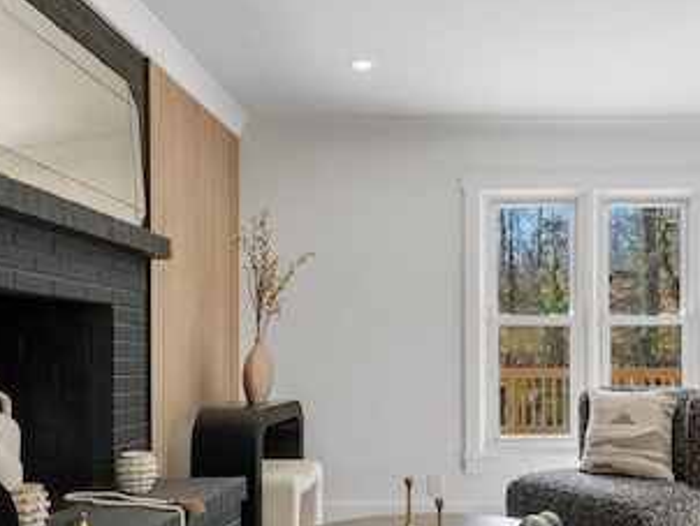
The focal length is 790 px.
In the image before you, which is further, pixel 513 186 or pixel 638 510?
pixel 513 186

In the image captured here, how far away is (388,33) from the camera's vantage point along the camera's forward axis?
11.7ft

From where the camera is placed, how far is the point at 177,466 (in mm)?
3768

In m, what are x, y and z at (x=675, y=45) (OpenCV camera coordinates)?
(1.47, -0.98, 3.54)

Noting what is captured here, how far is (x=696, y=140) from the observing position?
15.3 feet

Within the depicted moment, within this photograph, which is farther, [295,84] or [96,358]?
[295,84]

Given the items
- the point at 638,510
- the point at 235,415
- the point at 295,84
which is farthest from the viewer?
the point at 295,84

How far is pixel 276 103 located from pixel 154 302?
1.55 m

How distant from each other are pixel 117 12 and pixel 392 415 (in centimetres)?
255

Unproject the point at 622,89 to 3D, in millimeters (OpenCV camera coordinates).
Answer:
(1440, -910, 4135)

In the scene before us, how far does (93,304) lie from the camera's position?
3.21m

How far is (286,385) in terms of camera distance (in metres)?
4.79

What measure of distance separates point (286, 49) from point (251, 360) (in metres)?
1.47

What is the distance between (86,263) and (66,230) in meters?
0.26

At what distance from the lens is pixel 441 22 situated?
342 cm

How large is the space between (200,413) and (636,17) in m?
2.55

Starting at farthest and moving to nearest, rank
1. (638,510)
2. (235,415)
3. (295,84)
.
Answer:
(295,84) > (235,415) > (638,510)

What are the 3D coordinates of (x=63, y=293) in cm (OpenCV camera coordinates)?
(-96, 12, 288)

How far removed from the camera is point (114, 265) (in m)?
3.27

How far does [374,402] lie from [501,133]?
5.86ft

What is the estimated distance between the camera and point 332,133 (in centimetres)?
489

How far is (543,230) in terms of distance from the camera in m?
4.86

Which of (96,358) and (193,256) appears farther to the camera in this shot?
(193,256)
